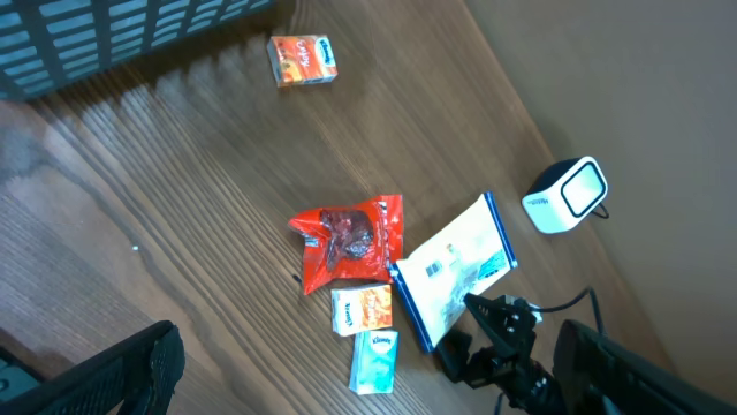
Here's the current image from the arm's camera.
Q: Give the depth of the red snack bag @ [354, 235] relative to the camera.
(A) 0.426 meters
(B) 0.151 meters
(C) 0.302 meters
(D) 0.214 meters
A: A
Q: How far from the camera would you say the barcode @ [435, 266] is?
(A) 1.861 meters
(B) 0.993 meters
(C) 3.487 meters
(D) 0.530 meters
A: D
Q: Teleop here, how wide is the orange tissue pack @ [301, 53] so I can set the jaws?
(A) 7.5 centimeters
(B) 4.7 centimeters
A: A
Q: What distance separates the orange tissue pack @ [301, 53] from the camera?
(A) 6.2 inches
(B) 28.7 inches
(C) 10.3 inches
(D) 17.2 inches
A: D
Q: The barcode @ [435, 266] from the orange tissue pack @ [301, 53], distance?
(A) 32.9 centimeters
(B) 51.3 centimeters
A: A
